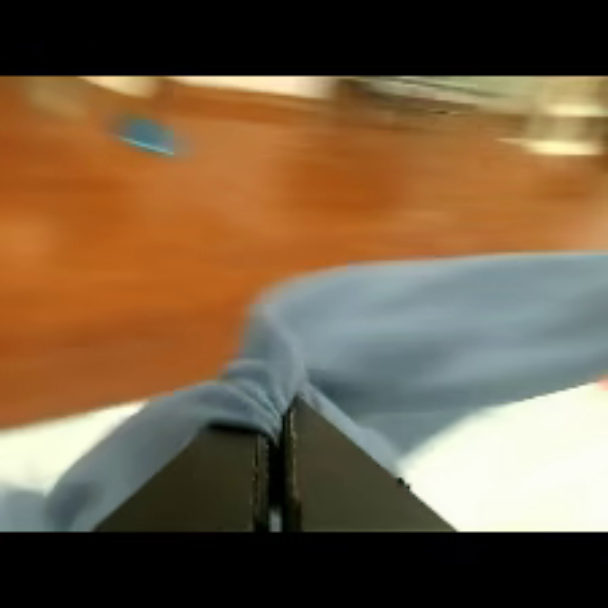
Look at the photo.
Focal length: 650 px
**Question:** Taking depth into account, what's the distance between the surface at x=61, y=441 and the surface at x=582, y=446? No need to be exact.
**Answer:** Around 82 centimeters, point to point.

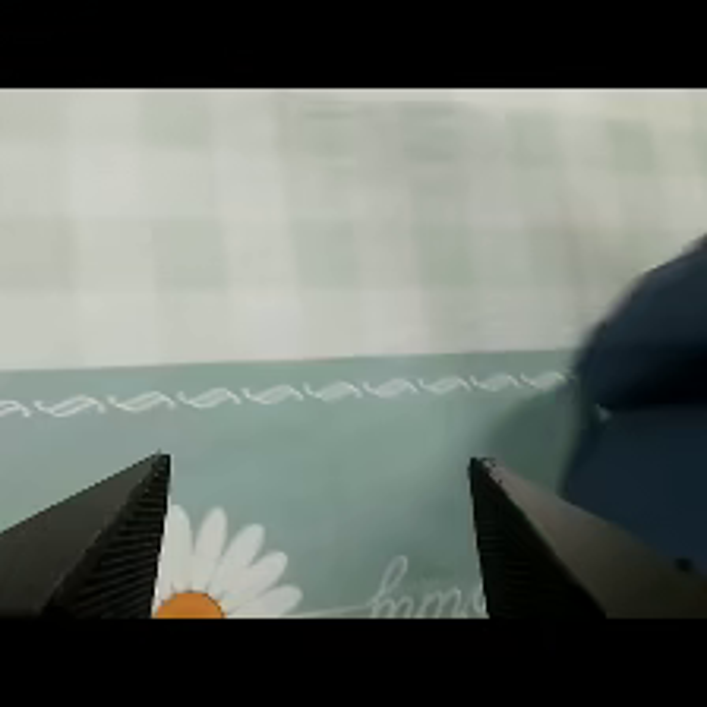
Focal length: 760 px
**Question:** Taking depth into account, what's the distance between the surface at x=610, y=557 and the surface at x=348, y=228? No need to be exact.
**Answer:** Around 37 centimeters, point to point.

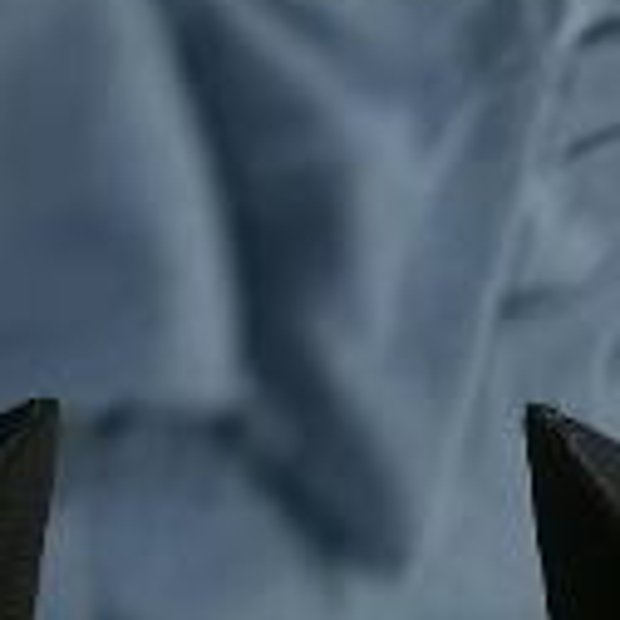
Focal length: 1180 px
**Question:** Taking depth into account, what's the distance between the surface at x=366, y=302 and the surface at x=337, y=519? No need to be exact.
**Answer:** Around 7 centimeters, point to point.

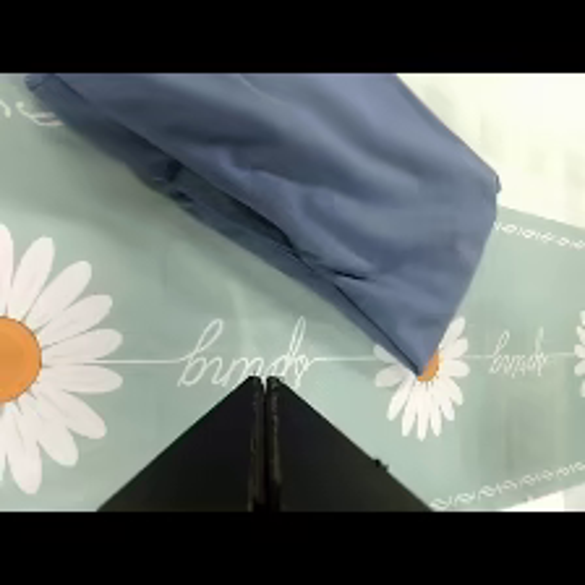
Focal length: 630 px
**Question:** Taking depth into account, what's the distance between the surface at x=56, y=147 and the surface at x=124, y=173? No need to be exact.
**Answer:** Around 4 centimeters, point to point.

